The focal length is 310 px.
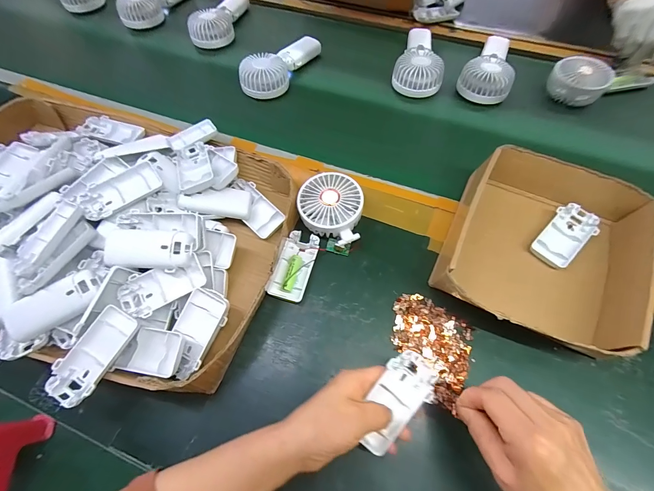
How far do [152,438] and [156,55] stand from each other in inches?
30.95

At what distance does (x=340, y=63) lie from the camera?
2.018ft

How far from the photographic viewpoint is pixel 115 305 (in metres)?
0.344

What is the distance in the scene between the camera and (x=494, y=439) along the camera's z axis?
0.804 feet

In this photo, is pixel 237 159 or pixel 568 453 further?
pixel 237 159

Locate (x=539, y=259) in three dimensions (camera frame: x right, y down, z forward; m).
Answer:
(0.272, 0.017, 0.395)

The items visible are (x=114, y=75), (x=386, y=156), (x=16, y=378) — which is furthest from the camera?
(x=114, y=75)

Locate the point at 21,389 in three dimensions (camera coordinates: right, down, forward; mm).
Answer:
(-357, 168, 361)

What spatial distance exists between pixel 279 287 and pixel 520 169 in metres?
0.351

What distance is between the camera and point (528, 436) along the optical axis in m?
0.219

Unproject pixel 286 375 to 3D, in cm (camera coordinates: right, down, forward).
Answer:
(-4.7, 15.0, 35.6)

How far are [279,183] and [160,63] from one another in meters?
0.549

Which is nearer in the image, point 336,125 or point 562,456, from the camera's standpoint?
point 562,456

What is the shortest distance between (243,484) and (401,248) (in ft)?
1.005

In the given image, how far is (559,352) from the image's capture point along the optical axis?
357 mm

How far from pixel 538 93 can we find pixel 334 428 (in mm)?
636

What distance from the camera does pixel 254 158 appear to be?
1.514 feet

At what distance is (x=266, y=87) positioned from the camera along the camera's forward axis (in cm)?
54.9

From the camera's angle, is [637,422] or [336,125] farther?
[336,125]

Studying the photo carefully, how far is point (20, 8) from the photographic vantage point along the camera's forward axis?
90.7 cm

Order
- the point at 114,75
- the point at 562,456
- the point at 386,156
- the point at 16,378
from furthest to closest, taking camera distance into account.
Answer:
the point at 114,75 > the point at 386,156 > the point at 16,378 > the point at 562,456

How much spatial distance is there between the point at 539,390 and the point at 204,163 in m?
0.505

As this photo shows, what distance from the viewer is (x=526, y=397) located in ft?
0.811
